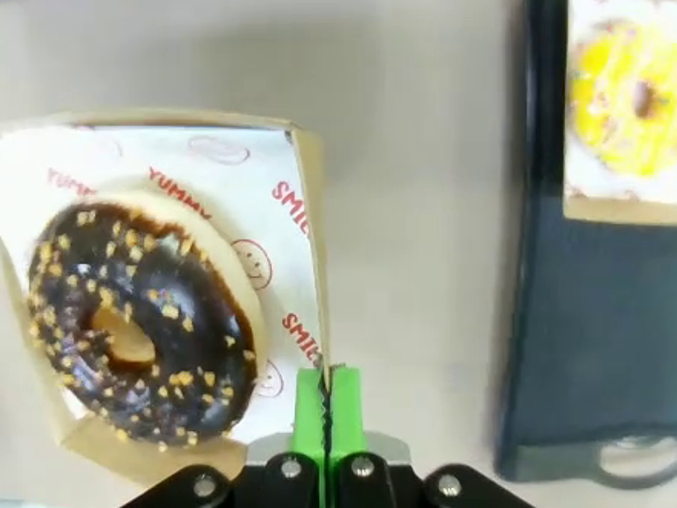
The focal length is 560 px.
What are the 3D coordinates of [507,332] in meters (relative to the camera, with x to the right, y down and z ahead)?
(0.124, 0.057, 0.394)

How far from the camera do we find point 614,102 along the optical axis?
0.950 ft

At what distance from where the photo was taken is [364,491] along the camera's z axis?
0.107 meters

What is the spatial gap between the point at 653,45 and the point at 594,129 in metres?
0.067

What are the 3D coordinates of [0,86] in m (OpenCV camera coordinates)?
(-0.248, -0.124, 0.344)

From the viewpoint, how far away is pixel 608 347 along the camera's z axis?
389 millimetres

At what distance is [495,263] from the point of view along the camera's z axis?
374mm

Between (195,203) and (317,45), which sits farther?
(317,45)

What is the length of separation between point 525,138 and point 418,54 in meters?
0.087

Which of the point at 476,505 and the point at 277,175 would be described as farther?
the point at 277,175

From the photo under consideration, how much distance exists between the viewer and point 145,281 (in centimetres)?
15.8

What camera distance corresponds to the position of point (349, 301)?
39.2cm

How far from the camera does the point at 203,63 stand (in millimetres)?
335

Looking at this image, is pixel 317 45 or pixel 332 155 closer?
pixel 317 45

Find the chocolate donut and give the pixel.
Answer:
[140,326]

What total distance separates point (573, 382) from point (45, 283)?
0.377 metres

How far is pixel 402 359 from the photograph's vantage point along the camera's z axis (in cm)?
40.7

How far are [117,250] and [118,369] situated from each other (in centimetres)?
4.8
